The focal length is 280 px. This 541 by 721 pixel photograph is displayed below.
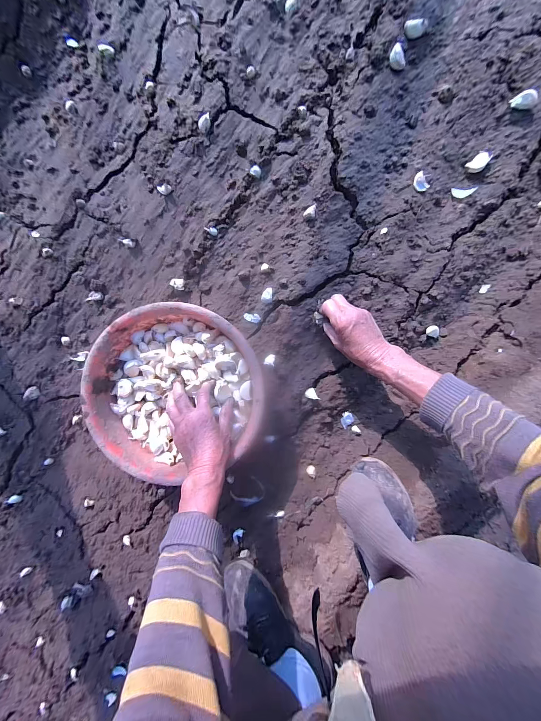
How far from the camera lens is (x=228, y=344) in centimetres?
45.8

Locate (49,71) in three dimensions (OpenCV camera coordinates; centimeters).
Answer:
(-40.1, -52.5, 50.2)

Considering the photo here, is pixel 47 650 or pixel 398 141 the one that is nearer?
pixel 398 141

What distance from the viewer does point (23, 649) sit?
663 millimetres

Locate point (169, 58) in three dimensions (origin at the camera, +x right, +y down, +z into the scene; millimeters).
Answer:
(-170, -506, 463)

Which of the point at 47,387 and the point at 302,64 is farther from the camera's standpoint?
the point at 47,387

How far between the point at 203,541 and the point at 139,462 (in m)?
0.202

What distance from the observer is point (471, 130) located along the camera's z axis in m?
0.472

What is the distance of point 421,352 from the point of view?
52.7cm

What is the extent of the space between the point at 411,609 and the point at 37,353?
695mm

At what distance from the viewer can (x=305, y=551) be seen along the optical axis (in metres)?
0.533

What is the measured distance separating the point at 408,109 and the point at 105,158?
21.51 inches

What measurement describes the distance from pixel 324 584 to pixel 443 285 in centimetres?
58.9

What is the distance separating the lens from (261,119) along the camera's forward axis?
18.86 inches

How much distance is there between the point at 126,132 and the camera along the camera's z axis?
499 mm

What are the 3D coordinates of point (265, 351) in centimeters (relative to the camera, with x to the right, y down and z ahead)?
(-1.0, -1.7, 52.6)

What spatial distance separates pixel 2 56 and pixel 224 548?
3.319ft

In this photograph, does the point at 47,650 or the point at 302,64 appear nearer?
the point at 302,64

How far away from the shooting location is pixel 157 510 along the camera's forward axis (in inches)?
22.50

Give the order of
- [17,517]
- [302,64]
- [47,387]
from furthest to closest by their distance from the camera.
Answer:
[17,517], [47,387], [302,64]

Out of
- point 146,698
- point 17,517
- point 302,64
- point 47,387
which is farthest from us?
point 17,517

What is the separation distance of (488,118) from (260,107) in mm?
386

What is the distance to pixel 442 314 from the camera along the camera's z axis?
0.510 meters
